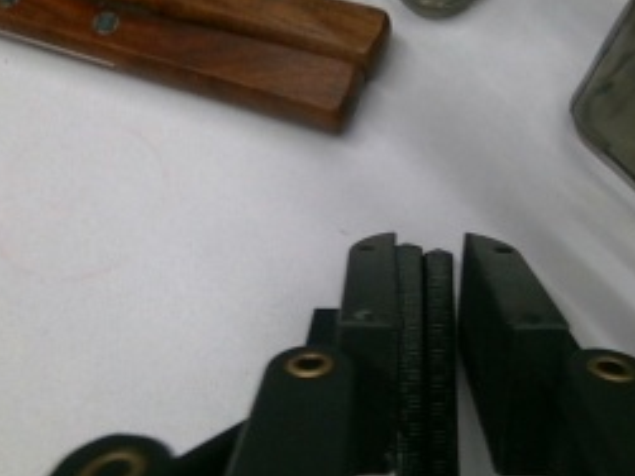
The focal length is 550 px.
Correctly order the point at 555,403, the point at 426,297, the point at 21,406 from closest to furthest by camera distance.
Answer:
the point at 555,403 < the point at 426,297 < the point at 21,406

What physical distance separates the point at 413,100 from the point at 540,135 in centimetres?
3.1

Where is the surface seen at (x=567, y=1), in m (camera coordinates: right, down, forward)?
(0.066, -0.062, 0.137)

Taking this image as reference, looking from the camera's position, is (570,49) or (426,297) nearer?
(426,297)

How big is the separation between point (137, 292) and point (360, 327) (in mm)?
65

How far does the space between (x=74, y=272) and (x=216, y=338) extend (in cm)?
3.5

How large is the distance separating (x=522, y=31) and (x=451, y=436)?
4.08 inches

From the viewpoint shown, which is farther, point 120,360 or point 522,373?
point 120,360

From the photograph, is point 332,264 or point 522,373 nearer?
point 522,373

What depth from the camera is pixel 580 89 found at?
4.62 inches

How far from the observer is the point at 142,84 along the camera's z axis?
0.456ft

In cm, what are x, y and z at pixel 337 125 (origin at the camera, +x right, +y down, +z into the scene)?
(0.5, -2.5, 12.3)

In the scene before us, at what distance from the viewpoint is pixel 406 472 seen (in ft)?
0.263

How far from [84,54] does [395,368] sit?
11.2cm

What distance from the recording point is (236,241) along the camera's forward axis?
121 mm

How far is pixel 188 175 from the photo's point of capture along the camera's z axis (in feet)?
0.421

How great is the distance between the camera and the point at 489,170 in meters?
0.122

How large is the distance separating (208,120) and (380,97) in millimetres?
41

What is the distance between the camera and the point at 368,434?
7.2 centimetres

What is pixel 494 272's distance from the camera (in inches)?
3.18

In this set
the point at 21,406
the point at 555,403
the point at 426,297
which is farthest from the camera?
the point at 21,406

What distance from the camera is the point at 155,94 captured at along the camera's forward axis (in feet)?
0.452

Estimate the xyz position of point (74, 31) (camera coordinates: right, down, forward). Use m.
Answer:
(-0.057, -0.049, 0.136)
